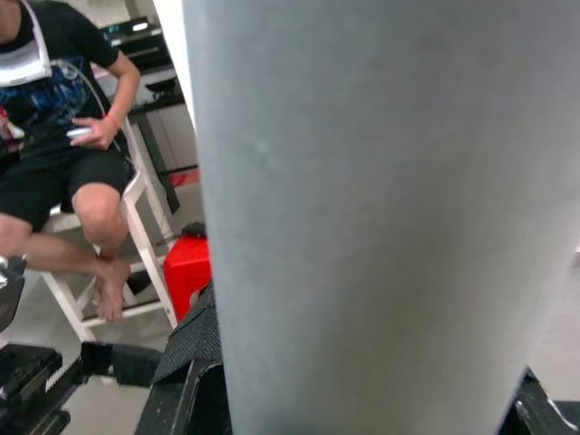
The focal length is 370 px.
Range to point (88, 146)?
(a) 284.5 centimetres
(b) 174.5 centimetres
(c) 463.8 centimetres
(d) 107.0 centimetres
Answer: (d)
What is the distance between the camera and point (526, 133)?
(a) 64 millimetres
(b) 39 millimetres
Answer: (b)
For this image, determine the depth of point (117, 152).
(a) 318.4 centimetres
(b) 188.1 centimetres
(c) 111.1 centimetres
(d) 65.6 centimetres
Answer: (c)
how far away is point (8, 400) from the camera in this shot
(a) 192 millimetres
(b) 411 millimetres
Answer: (a)
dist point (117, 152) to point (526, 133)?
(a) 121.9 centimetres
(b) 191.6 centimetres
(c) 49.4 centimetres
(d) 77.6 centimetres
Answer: (a)
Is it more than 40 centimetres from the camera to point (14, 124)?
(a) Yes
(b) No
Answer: (a)
